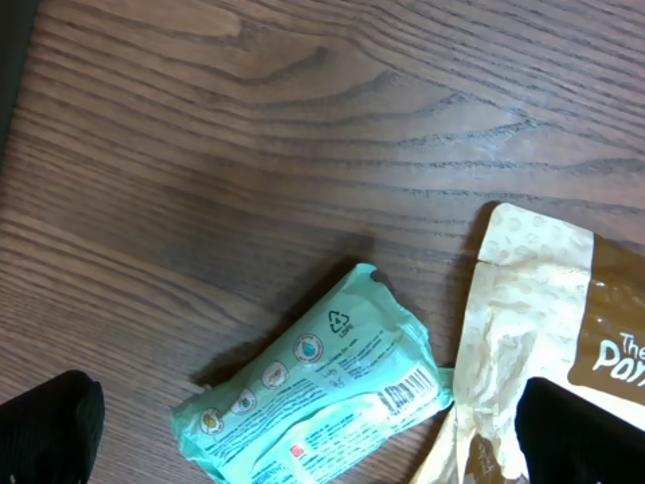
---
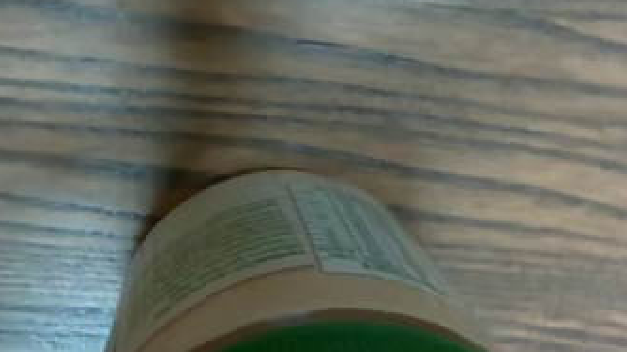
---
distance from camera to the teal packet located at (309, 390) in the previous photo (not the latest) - 0.195 meters
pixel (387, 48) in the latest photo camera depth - 0.126 meters
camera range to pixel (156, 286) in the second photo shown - 0.099 meters
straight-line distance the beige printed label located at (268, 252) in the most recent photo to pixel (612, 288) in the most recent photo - 0.100 meters
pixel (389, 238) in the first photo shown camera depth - 0.207 meters
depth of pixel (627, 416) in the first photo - 0.184 meters
